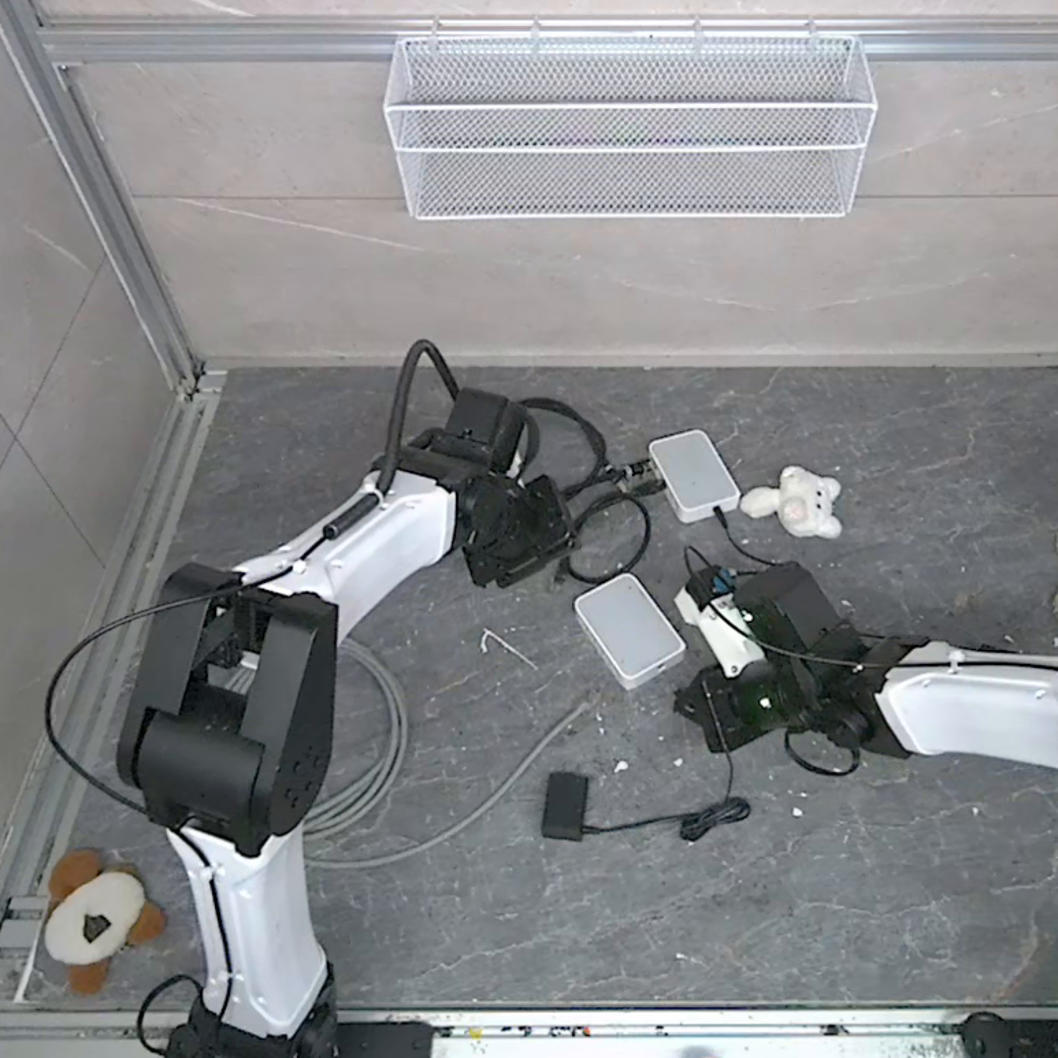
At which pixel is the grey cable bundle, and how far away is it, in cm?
(401, 737), 91.0 cm
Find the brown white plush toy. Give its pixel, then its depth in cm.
(101, 913), 79.6 cm
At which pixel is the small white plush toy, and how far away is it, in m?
(801, 501), 1.054 m
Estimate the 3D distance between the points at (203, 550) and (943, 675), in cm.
77.9
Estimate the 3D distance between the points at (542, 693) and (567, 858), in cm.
15.6
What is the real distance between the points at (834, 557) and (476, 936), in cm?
50.7
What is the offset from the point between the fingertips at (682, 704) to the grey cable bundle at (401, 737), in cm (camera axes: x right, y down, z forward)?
-25.7, 2.5, -1.8
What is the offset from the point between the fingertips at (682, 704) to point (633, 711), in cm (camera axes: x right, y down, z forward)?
-4.6, 1.1, 1.8
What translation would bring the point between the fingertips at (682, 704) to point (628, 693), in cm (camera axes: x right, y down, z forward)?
-4.9, -0.4, 2.7
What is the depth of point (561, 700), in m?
0.95
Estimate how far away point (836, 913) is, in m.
0.83
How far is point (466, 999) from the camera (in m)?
0.79
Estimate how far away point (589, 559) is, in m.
1.06
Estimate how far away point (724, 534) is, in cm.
106.3
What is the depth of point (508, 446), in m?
0.81
